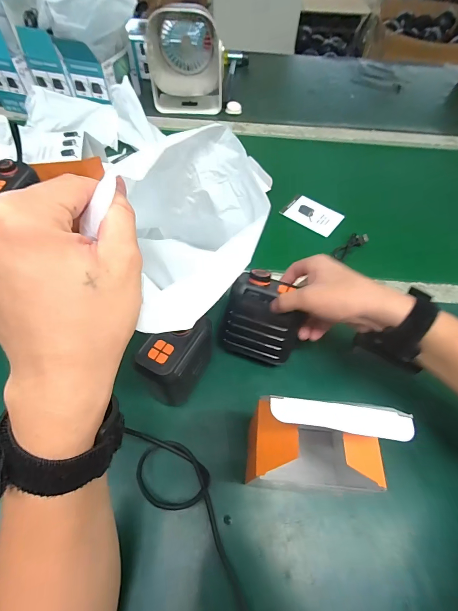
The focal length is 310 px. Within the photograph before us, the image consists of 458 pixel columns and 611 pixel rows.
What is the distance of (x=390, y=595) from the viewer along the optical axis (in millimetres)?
285

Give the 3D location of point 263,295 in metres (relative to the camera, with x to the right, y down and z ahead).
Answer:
(0.038, -0.011, 0.350)

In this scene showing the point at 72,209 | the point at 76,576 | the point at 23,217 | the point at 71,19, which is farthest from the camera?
the point at 71,19

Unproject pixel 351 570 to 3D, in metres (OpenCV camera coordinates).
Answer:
(0.116, 0.251, 0.294)

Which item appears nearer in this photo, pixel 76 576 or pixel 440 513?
pixel 76 576

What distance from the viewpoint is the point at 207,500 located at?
31.3cm

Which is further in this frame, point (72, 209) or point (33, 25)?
point (33, 25)

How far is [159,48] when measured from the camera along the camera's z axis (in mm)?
688

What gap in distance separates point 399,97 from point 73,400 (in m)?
1.20

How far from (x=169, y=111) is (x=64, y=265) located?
2.581 feet

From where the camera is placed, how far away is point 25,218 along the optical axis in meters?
0.12

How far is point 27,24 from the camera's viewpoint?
0.62 meters

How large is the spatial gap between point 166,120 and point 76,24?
0.708 feet

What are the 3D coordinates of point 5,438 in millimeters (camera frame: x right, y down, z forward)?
(-111, 66, 154)

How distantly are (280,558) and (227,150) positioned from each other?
0.36m

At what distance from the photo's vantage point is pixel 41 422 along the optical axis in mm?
148

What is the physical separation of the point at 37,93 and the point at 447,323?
0.77m

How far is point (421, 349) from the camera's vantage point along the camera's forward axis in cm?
27.9

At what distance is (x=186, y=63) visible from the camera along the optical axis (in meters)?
0.75

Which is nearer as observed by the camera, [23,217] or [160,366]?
[23,217]

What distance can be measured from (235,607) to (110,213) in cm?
34.7

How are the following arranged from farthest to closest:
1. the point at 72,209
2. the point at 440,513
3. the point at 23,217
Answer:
the point at 440,513
the point at 72,209
the point at 23,217

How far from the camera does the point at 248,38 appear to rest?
2.05 metres
